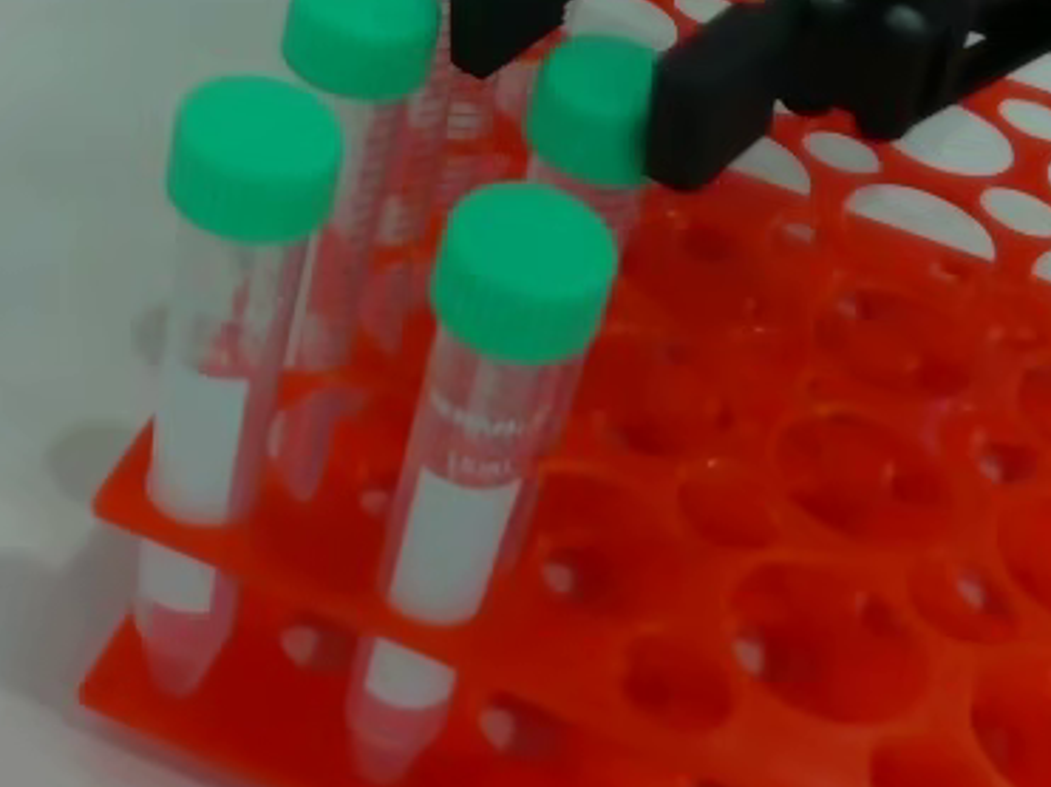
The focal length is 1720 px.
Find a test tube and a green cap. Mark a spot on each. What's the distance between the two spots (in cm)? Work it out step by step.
Test tube: at (253, 157), depth ~ 20.6 cm
Green cap: at (525, 270), depth ~ 19.9 cm
Gap across the image ~ 3.5 cm
Depth gap = 20.6 - 19.9 = 0.7 cm
Distance = sqrt(gap across the image**2 + depth gap**2) = sqrt(3.5**2 + 0.7**2) = 3.6 cm
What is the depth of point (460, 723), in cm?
28.3
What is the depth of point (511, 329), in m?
0.201
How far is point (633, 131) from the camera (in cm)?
23.3
